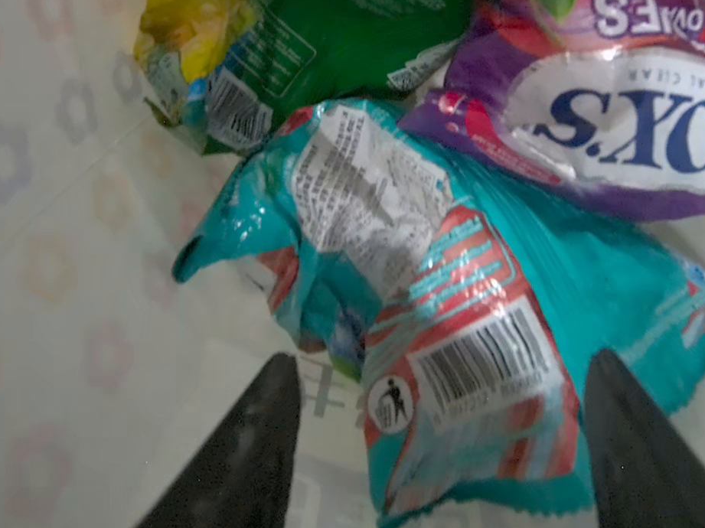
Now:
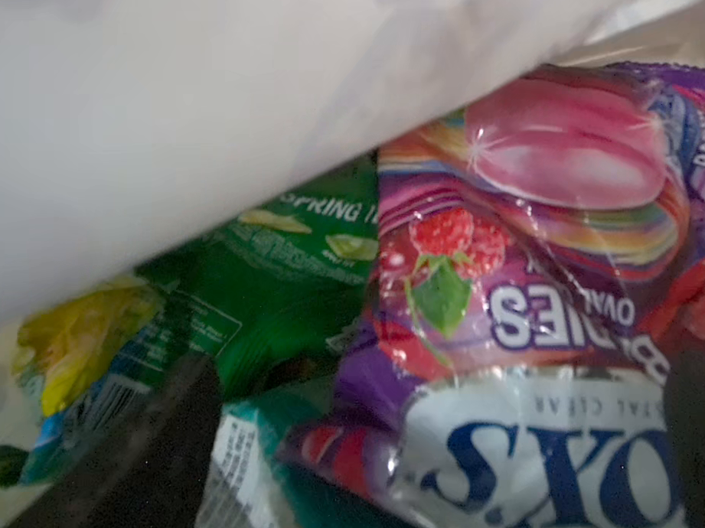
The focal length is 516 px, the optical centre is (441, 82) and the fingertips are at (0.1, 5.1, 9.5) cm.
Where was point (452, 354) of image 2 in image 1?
[563, 37]
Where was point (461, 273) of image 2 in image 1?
out of view
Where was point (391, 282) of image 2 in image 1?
out of view
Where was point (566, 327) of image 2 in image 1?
[658, 19]
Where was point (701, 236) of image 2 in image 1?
out of view
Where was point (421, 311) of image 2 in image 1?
[539, 2]
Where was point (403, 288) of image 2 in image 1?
out of view
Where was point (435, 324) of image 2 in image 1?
[550, 13]
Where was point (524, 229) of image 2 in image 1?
out of view
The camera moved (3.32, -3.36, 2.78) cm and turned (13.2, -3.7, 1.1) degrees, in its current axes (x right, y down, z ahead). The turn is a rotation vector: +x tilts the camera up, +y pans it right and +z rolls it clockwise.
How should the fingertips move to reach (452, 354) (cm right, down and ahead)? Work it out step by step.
In image 1: (563, 37)
Lens distortion: small, but non-square pixels can throw off triangulation
Estimated depth ≈ 11.0 cm
Right of the camera ≈ 0.2 cm
Down from the camera ≈ 5.4 cm
Offset = (right, down, depth) − fingertips = (0.2, 5.4, 11.0) − (0.1, 5.1, 9.5) = (0.1, 0.3, 1.5) cm
Between the fingers? maybe
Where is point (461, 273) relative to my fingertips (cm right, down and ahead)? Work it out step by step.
In image 1: out of view, so can't triangulate
Estimated depth ≈ 11.5 cm
Right of the camera ≈ 0.5 cm
Down from the camera ≈ 4.0 cm
Offset = (right, down, depth) − fingertips = (0.5, 4.0, 11.5) − (0.1, 5.1, 9.5) = (0.4, -1.1, 2.0) cm
Between the fingers? no
